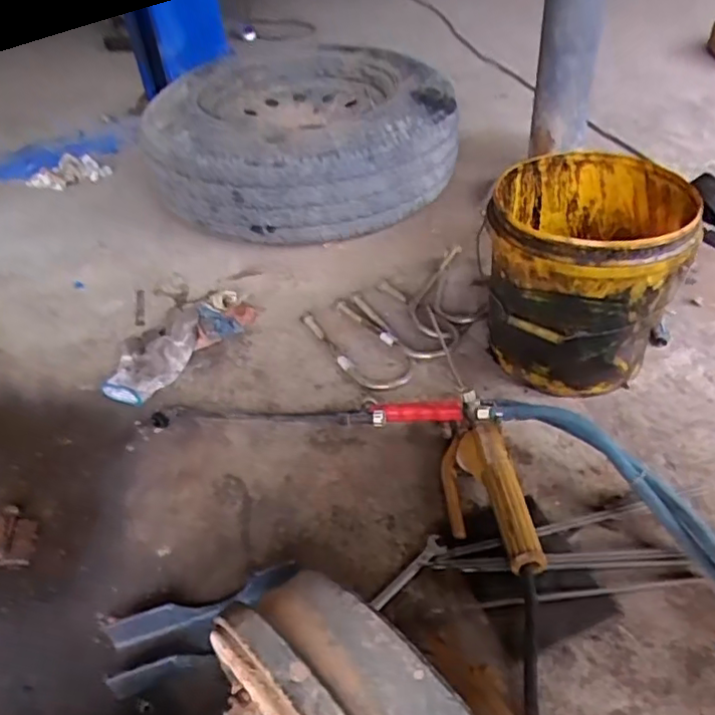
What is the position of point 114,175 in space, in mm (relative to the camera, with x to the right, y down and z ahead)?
(-591, -445, 1509)

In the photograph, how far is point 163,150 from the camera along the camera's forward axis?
1.16 meters

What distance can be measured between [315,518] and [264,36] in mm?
2152

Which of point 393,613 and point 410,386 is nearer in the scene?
point 393,613

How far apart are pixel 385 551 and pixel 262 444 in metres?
0.23

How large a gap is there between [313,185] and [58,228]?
0.58 metres

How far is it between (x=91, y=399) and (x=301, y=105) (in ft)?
2.71

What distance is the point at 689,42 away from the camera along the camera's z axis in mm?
1853

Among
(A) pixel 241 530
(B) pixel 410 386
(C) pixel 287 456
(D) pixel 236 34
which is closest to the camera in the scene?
(A) pixel 241 530

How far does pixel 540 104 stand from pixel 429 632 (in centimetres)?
87.1

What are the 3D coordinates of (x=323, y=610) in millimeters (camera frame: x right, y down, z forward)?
(-20, 148, 363)

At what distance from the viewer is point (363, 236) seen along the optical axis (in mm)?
1200

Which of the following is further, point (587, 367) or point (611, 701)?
point (587, 367)

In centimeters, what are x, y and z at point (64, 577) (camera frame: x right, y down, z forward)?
(-34.0, 25.6, 71.8)

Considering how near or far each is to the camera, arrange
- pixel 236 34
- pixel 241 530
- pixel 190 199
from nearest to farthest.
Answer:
1. pixel 241 530
2. pixel 190 199
3. pixel 236 34

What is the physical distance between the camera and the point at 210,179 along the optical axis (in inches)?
44.62

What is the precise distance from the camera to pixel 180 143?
3.746 ft

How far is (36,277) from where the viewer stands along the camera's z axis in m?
1.20

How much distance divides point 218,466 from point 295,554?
0.17m

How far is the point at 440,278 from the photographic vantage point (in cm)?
109.0

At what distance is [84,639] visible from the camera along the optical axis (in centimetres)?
65.5

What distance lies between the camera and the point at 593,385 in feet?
2.81

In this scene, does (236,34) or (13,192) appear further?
(236,34)
